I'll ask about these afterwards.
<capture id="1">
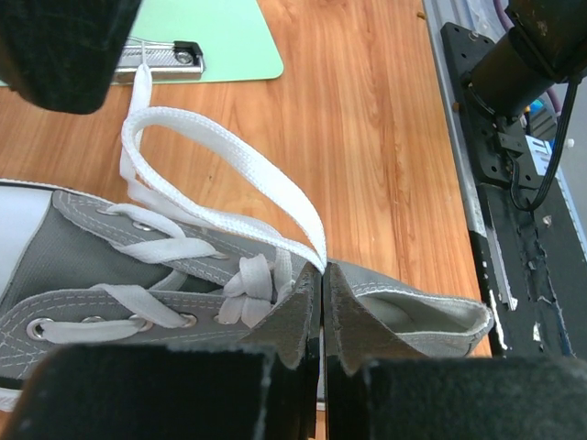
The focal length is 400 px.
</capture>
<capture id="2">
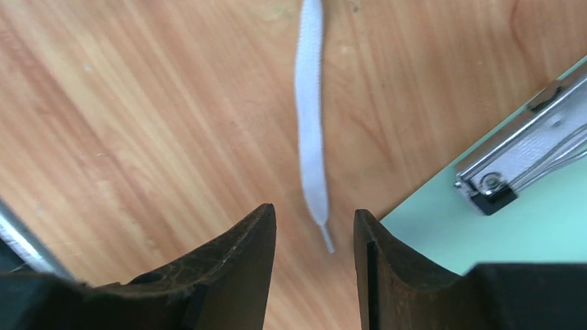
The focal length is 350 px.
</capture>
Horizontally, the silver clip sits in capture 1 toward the left.
